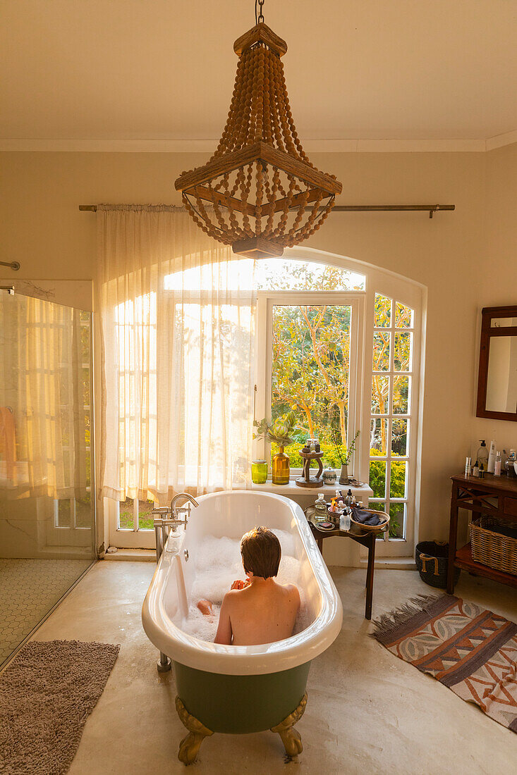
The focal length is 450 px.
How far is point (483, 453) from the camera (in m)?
3.11
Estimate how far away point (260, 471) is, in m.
3.30
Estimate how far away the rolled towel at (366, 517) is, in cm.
275.2
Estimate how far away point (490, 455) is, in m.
2.99
